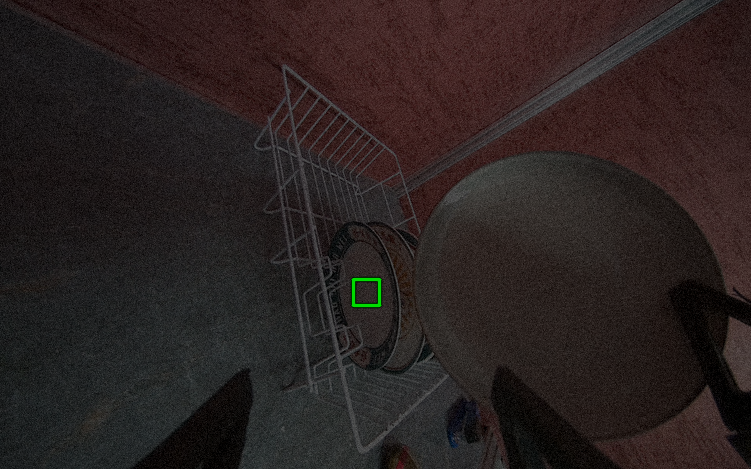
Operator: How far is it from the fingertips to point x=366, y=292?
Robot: 259 mm.
